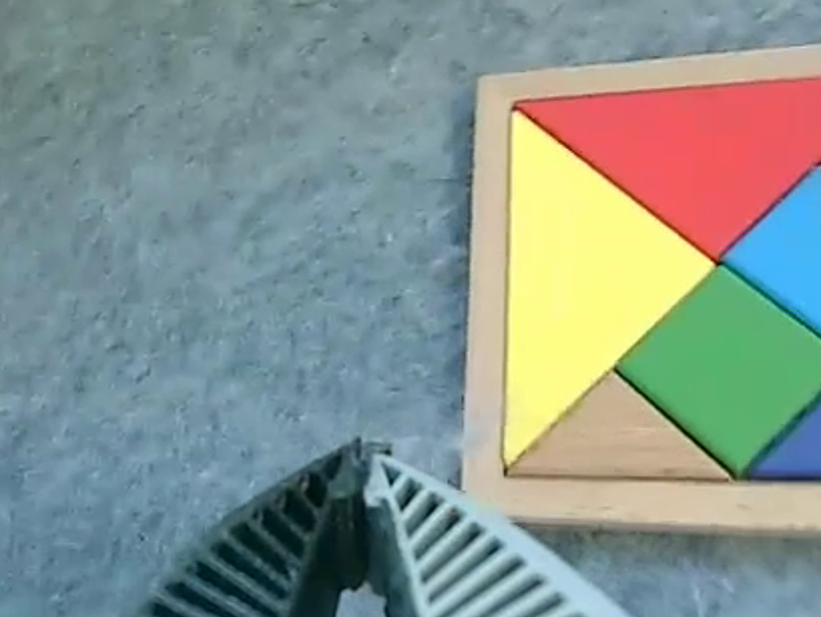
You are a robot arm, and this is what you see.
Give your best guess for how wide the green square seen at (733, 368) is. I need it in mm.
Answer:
Best guess: 34 mm.
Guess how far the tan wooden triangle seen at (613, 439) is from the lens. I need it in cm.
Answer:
The camera is 19.8 cm from the tan wooden triangle seen at (613, 439).
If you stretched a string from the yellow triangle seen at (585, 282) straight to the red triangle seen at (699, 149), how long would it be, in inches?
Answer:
Roughly 1.7 in.
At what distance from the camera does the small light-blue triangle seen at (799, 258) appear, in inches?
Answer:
Somewhere near 8.0 in.
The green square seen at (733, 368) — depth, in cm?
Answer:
The depth is 19.7 cm.
